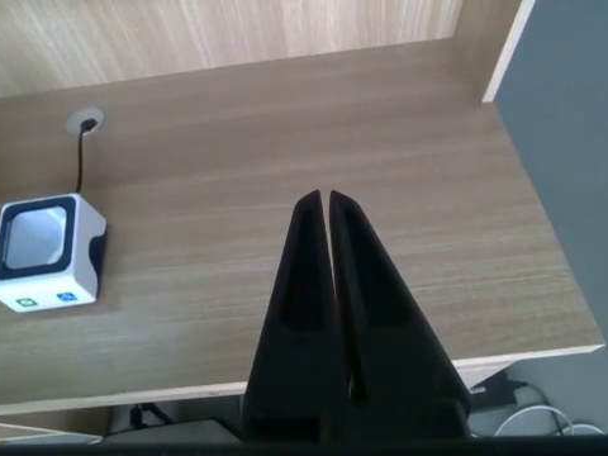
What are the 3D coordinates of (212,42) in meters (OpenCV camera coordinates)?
(-0.132, -0.268, 0.588)

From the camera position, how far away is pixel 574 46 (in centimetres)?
164.9

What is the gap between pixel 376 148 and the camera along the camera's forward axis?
54.6 cm

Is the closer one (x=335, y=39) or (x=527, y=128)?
(x=335, y=39)

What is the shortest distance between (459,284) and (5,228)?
19.84 inches

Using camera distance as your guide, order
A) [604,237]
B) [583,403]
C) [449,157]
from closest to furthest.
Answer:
1. [449,157]
2. [583,403]
3. [604,237]

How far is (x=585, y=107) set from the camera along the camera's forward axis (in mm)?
1512

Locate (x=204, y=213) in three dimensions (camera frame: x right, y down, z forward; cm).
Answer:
(-12.4, -1.8, 51.3)

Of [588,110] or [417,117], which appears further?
[588,110]

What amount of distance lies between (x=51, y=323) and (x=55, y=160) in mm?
244

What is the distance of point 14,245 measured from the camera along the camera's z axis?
1.424 feet

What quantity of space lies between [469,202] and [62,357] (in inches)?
19.45

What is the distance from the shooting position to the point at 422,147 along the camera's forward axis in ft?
1.78

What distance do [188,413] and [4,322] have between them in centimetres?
68.2

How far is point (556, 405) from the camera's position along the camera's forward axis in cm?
100.8

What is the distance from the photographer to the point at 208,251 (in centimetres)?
48.7

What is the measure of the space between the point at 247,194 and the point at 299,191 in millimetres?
66

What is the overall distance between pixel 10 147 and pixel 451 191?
62.0 cm

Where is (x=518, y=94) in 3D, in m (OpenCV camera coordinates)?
(0.785, -0.489, 1.527)

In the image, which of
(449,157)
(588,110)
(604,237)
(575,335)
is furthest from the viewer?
(588,110)

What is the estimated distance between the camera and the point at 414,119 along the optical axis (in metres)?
0.57

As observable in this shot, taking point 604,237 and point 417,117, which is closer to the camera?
point 417,117

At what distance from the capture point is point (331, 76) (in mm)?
615
